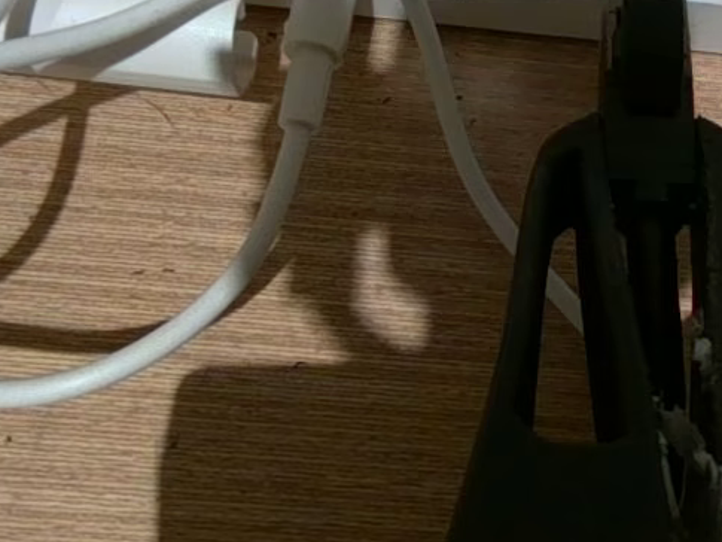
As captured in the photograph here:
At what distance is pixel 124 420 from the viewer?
0.455ft

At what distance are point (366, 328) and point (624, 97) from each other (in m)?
0.05

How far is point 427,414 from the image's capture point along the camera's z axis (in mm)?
135

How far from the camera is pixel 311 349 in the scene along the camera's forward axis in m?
0.14

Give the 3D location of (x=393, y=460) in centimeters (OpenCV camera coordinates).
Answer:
(0.5, 2.5, 13.4)

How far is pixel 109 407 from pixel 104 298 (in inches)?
0.60

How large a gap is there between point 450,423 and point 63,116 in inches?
2.89

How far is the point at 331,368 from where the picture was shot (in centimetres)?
13.8

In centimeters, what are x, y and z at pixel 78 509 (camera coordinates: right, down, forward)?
(-3.5, 3.0, 13.6)

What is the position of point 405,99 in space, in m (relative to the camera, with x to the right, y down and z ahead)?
(0.007, -0.027, 0.149)

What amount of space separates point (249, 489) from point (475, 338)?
0.118ft

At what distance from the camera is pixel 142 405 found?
139mm

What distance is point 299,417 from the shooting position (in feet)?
0.45

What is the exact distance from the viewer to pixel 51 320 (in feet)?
0.47

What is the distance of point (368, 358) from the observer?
138 mm

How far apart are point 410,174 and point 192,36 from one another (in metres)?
0.04

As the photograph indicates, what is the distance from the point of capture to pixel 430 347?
0.451 feet

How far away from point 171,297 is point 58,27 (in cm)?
3.9
